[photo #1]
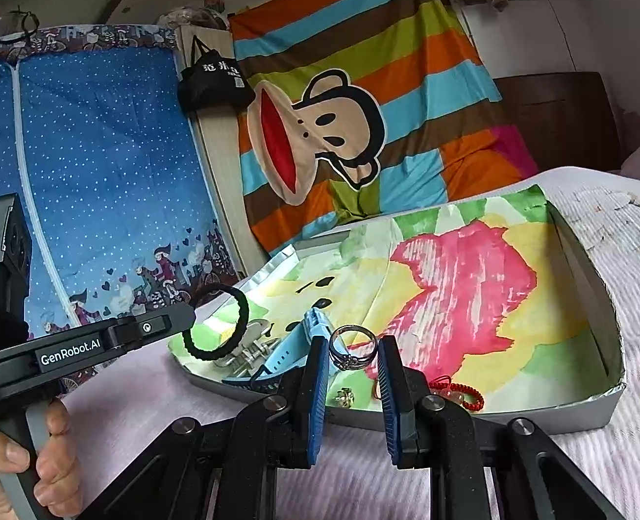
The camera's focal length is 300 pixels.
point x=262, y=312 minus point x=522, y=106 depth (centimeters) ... -69.6
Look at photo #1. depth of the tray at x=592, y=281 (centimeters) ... 13.3
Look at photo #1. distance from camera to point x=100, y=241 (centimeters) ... 75.6
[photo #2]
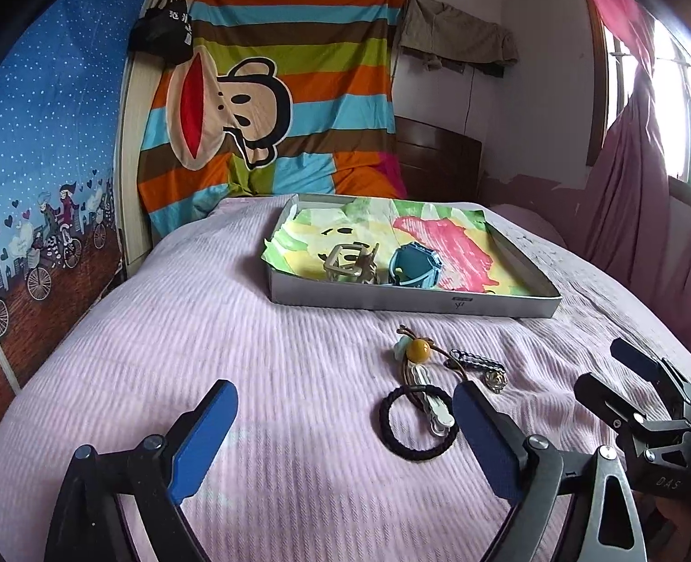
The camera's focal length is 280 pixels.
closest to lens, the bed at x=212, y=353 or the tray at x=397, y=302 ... bed
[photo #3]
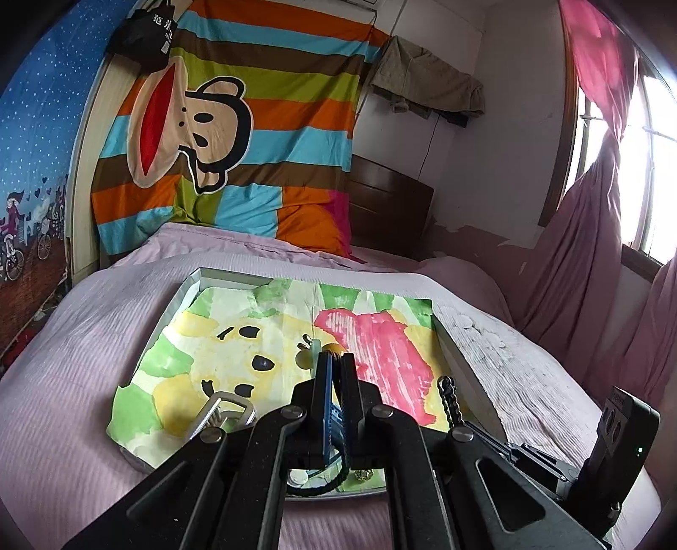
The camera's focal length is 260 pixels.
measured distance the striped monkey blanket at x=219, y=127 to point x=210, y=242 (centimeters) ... 66.9
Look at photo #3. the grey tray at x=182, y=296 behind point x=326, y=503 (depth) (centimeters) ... 11.1
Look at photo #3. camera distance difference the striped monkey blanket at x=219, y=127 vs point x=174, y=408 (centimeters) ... 82.4
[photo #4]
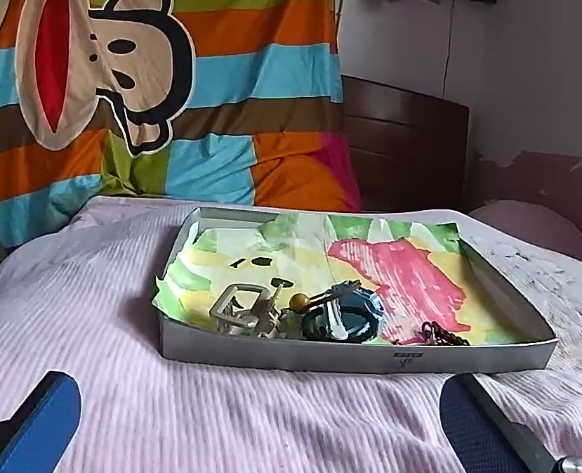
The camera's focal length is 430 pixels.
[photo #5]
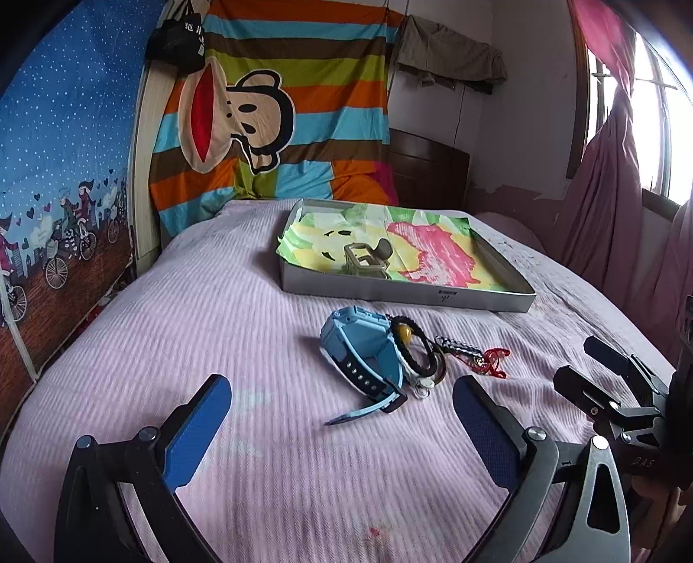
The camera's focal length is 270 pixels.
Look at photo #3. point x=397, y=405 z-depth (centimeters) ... 24.6
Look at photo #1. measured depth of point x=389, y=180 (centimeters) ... 116.4
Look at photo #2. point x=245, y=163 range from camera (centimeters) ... 113.7
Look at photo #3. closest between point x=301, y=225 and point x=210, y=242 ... point x=210, y=242
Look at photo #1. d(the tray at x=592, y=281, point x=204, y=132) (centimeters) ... 143.3
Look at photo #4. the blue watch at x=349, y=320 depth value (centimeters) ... 32.3
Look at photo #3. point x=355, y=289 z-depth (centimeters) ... 35.0
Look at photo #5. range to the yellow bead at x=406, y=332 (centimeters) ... 21.9
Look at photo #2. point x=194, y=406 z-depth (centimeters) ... 11.5
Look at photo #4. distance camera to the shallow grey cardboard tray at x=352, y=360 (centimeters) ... 29.6
